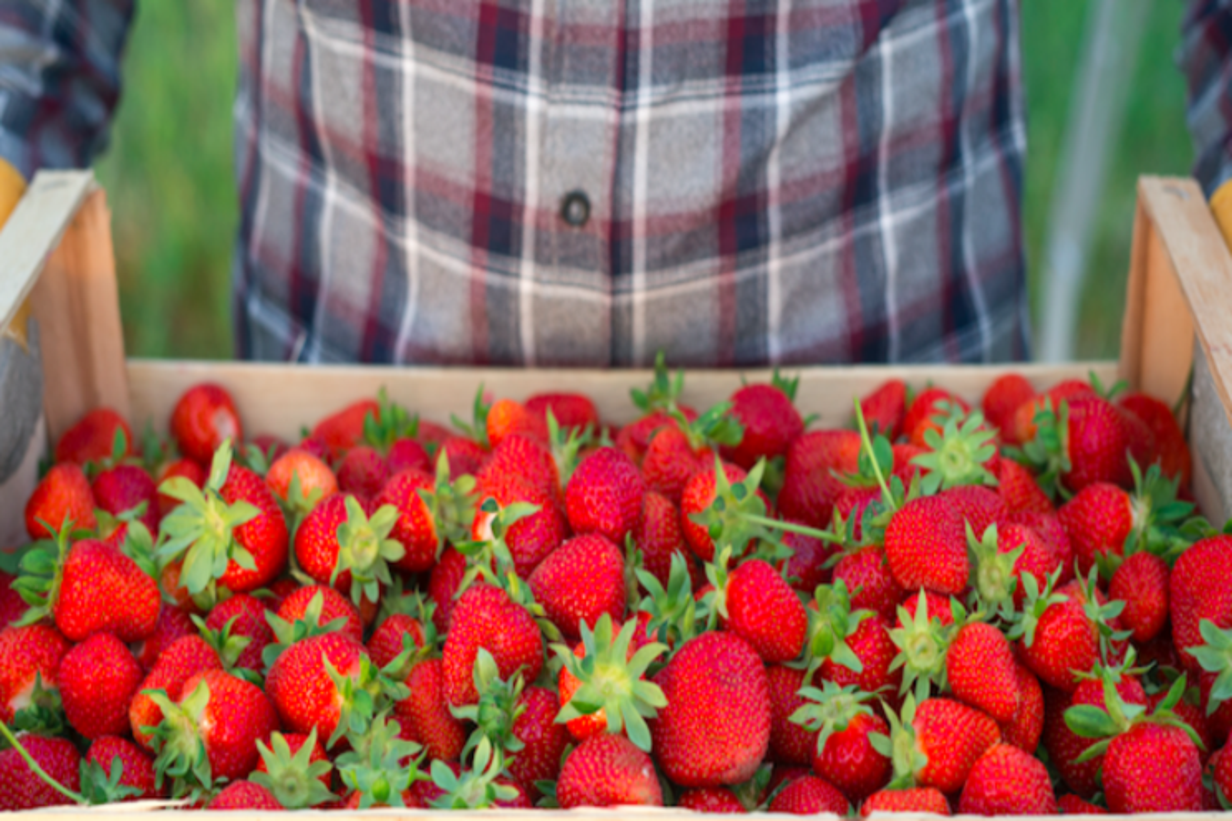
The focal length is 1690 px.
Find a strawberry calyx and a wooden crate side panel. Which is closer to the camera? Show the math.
Strawberry calyx: pixel (206, 527), depth ≈ 54.3 cm
Wooden crate side panel: pixel (454, 386), depth ≈ 66.7 cm
Compare the depths: 54.3 < 66.7
Closer: strawberry calyx
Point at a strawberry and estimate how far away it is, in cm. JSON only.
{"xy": [712, 712], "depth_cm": 48.6}
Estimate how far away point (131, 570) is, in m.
0.535
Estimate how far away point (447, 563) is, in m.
0.550
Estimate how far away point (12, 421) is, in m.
0.586
